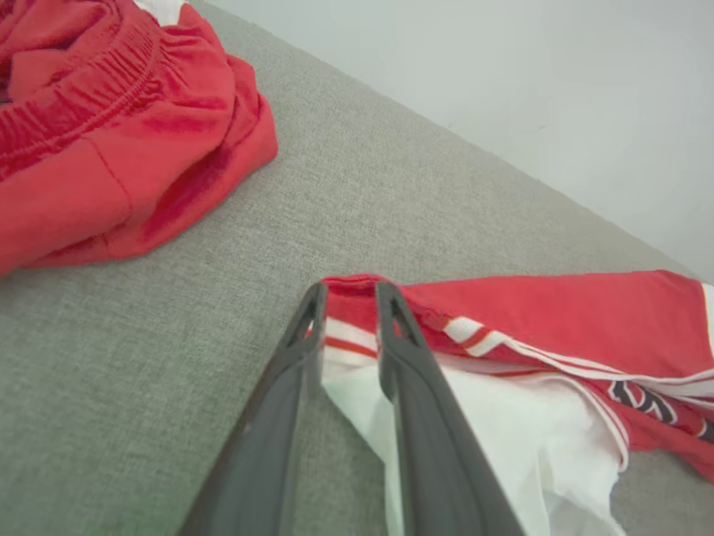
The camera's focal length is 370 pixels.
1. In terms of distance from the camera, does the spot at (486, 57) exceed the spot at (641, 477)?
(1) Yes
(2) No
1
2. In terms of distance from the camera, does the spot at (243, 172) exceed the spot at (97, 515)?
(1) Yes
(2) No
1
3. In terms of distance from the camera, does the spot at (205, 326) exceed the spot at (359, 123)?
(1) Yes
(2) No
2
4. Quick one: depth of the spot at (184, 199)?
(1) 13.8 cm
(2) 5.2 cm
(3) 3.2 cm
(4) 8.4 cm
1
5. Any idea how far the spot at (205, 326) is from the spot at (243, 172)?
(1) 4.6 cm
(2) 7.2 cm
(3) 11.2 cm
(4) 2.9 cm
2
